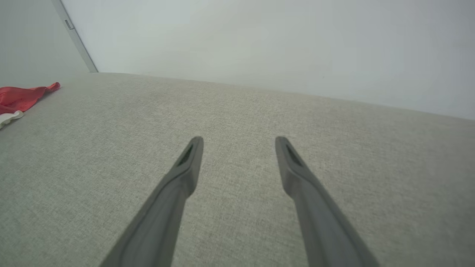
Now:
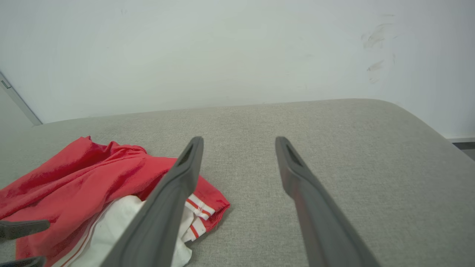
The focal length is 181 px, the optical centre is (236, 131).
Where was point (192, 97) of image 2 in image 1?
[259, 73]
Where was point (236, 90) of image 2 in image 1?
[323, 76]
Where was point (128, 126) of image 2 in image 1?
[179, 95]
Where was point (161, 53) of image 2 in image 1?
[236, 8]
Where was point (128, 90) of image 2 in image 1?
[187, 51]
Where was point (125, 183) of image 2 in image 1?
hidden
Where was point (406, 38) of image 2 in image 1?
out of view
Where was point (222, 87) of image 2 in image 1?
[303, 68]
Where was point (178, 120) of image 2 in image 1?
[247, 103]
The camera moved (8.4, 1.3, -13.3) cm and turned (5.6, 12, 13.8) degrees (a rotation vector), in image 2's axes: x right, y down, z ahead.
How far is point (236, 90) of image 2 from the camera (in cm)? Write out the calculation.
Match in image 1: (323, 76)
Lens distortion: small
Without the rotation = (323, 76) rotated by (-5.6, -12, -13.8) degrees = (267, 85)
Disparity in x = 267 - 236 = 31 px
Pixels from centre = 267 - 236 = 31 px
Depth = (focal length * move right - pixels from centre * move ahead) / disparity = (181 * 8.4 - 31 * (-13.3)) / 31 = (1520.4 - (-412.3)) / 31 = 1932.7 / 31 = 62.3 cm
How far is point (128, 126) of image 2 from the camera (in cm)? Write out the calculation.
Match in image 1: (179, 95)
Lens distortion: small
Without the rotation = (179, 95) rotated by (-5.6, -12, -13.8) degrees = (129, 131)
Disparity in y = 131 - 126 = 5 px, too small to triangulate
Depth: about 43.2 cm
